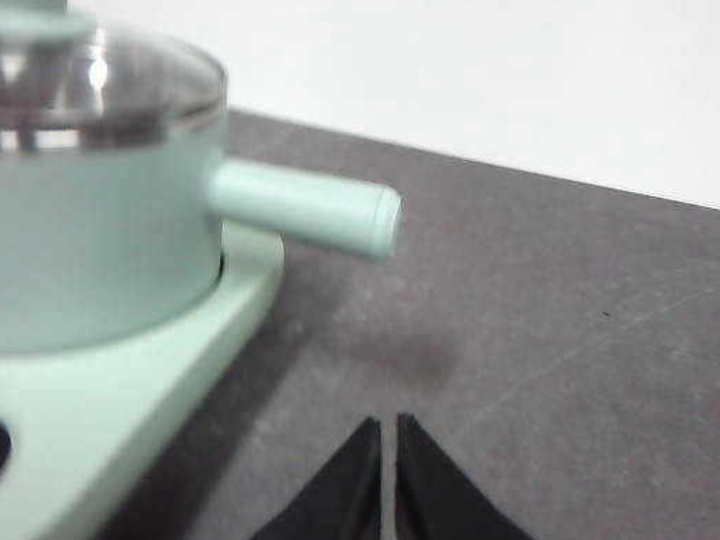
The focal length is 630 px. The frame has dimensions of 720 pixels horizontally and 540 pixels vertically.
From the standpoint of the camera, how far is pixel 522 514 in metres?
0.275

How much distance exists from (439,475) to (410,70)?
649 mm

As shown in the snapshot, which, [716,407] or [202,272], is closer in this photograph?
[202,272]

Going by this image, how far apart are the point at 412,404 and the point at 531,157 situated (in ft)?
1.460

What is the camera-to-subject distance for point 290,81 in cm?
73.1

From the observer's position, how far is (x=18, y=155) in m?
0.210

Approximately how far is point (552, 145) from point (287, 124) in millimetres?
299

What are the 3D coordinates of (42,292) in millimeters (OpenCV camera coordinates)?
(-115, 9, 235)

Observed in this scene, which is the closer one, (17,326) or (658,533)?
(17,326)

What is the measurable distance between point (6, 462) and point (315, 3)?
0.602 metres

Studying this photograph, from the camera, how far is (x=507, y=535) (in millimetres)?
77

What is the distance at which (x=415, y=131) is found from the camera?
71.7 cm

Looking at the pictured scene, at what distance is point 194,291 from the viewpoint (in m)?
0.285

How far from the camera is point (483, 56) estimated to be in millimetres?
666

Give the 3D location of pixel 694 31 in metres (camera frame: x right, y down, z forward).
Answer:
(0.324, -0.232, 0.605)

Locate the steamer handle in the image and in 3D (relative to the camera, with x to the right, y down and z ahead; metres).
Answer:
[305,208], at (-0.022, -0.026, 0.261)

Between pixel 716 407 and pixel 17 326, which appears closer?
pixel 17 326

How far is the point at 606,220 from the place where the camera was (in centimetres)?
59.8
